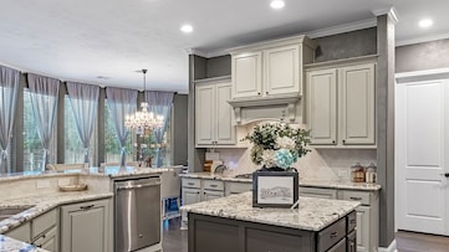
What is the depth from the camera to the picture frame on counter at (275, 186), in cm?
252.1
